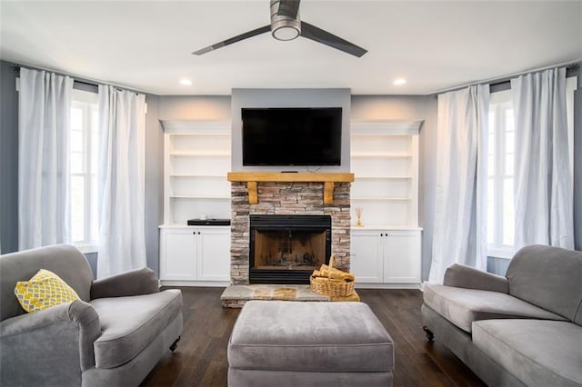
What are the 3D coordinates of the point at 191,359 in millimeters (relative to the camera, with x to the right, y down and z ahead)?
(-772, 1287, 2359)

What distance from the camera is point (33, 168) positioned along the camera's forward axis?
3182 millimetres

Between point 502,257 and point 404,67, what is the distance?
2.48m

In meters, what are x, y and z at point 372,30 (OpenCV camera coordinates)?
(0.66, -1.33, 2.48)

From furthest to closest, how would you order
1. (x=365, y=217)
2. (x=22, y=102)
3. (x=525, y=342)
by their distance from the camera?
(x=365, y=217)
(x=22, y=102)
(x=525, y=342)

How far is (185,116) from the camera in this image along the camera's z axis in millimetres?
4293

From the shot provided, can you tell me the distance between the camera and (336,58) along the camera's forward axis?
303 cm

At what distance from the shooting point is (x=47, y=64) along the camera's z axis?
319 cm

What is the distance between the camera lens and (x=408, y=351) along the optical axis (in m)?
2.52

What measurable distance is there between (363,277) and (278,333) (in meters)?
2.61

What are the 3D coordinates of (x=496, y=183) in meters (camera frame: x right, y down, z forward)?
(2.50, -0.13, 3.70)

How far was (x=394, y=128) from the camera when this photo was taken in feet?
14.3

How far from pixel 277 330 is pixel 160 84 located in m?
3.32

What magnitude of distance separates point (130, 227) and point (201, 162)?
1358mm

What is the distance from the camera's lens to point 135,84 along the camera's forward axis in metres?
3.81

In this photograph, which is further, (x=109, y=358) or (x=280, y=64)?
(x=280, y=64)

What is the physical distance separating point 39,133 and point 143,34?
5.63 ft

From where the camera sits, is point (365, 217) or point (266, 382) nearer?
point (266, 382)

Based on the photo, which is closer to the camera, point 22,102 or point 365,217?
point 22,102

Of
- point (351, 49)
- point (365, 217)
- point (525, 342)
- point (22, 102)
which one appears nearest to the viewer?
point (525, 342)

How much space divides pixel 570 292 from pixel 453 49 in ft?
7.18

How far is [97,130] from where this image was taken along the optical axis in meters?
3.82

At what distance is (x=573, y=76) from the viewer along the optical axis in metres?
3.11
